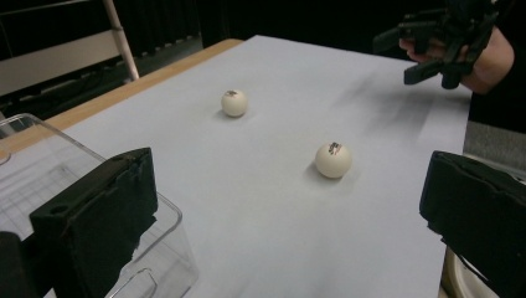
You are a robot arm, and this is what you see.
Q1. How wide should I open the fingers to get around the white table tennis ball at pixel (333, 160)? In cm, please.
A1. About 3.8 cm, judging by the image.

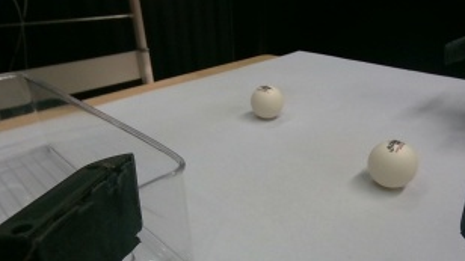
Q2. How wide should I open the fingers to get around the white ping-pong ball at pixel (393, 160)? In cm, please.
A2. About 3.8 cm, judging by the image.

